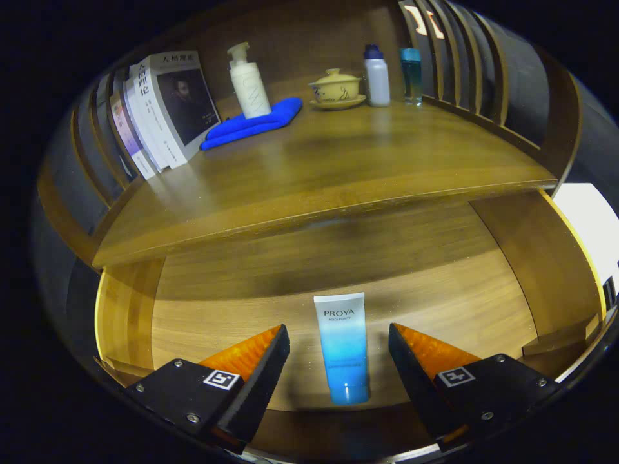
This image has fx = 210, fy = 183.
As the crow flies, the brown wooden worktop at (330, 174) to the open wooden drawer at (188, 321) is 25.9 cm.
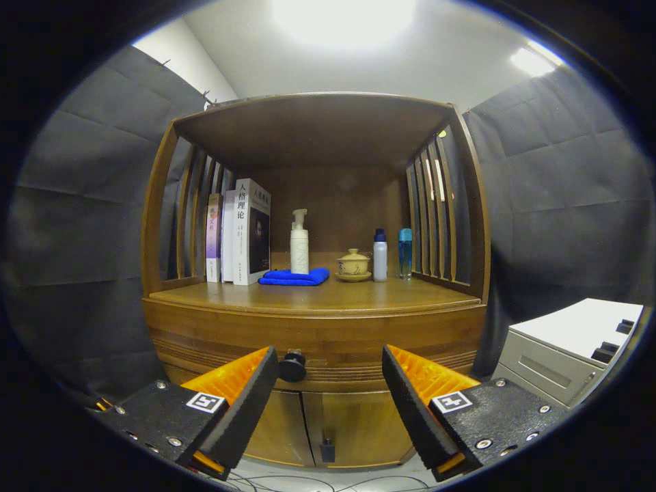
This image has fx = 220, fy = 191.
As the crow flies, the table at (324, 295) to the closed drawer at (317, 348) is 12.0 cm.
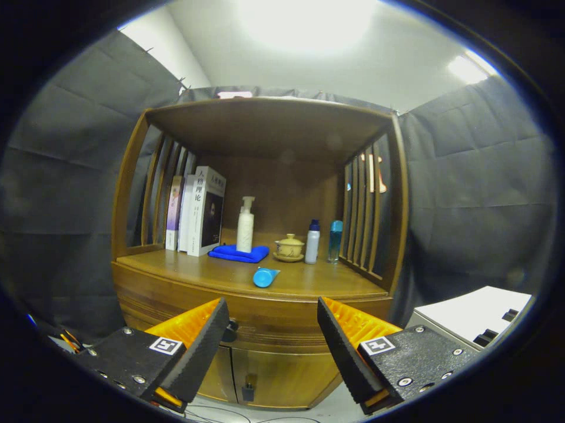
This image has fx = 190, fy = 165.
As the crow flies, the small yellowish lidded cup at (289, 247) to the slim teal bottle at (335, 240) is 13.7 cm.
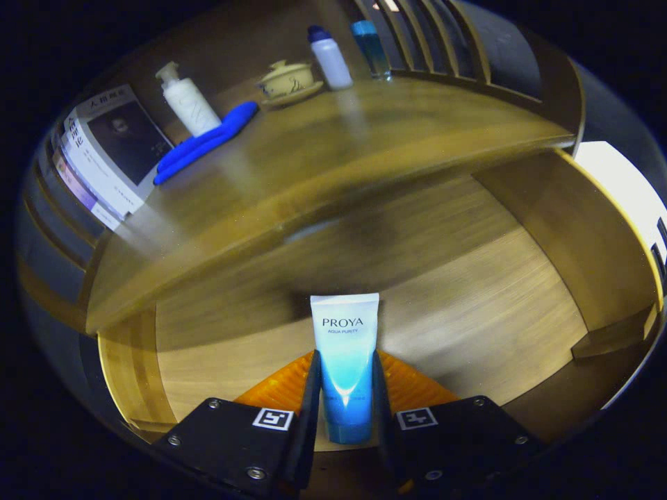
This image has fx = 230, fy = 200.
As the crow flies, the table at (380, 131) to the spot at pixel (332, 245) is 13.8 cm.
